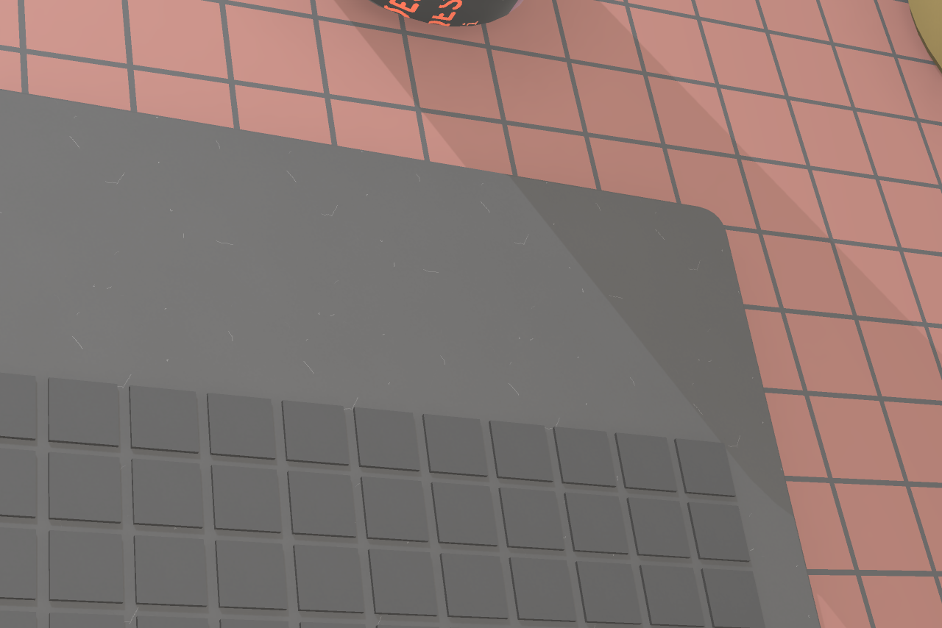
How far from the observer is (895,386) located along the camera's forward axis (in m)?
0.531

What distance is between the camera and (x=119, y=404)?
39.5 centimetres

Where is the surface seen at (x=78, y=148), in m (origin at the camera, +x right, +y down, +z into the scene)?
(-0.099, -0.042, 0.426)

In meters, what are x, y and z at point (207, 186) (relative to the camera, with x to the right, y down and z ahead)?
(-0.068, -0.033, 0.438)

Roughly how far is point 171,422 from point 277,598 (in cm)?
4.9

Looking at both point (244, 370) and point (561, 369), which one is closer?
point (244, 370)

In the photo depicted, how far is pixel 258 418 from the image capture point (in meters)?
0.408

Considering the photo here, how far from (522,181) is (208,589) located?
0.164 m

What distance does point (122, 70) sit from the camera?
46.0cm

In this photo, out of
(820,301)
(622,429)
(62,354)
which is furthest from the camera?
(820,301)

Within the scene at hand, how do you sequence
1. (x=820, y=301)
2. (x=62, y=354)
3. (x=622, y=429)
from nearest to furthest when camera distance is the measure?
(x=62, y=354) < (x=622, y=429) < (x=820, y=301)

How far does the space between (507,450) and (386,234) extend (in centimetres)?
6.8

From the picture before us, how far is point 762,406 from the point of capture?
485 mm

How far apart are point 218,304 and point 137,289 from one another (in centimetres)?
2.1

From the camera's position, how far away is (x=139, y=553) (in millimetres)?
377

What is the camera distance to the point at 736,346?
492 mm

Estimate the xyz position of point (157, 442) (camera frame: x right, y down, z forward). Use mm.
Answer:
(-73, 30, 393)

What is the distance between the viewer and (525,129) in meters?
0.517

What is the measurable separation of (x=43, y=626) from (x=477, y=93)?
22.5 cm

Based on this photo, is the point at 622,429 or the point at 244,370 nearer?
the point at 244,370

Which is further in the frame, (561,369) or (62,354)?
(561,369)

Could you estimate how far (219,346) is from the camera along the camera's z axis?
415mm

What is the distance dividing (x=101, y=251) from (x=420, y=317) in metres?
0.085
